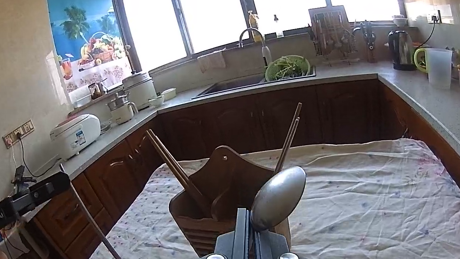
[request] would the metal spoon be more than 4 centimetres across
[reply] no
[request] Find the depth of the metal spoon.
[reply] The camera is 10.2 centimetres from the metal spoon.
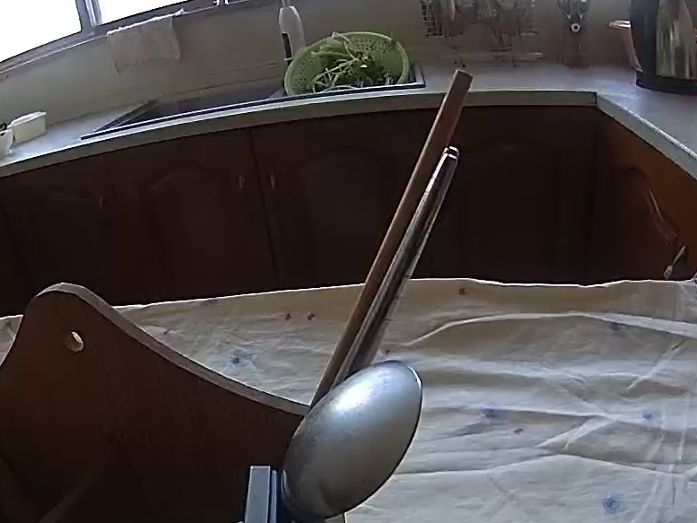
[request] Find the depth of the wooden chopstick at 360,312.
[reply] The camera is 12.4 centimetres from the wooden chopstick at 360,312.
